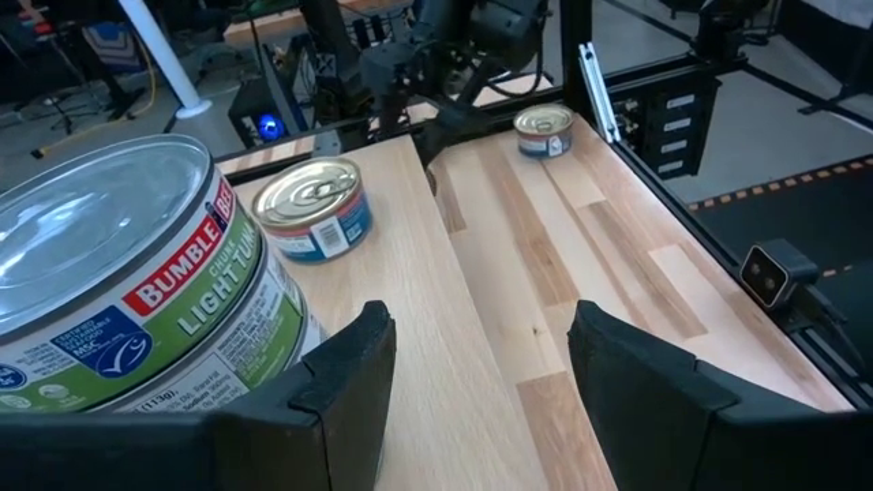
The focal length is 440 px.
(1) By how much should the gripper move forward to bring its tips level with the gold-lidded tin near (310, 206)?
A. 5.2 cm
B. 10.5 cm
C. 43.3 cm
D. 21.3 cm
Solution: D
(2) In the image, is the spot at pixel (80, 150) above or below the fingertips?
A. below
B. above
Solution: B
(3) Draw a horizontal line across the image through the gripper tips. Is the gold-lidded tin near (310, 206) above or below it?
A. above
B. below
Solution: A
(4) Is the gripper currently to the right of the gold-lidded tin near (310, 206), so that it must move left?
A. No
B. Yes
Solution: B
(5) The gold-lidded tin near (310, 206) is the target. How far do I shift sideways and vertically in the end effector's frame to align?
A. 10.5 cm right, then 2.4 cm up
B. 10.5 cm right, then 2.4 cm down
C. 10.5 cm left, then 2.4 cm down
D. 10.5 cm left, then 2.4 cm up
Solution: C
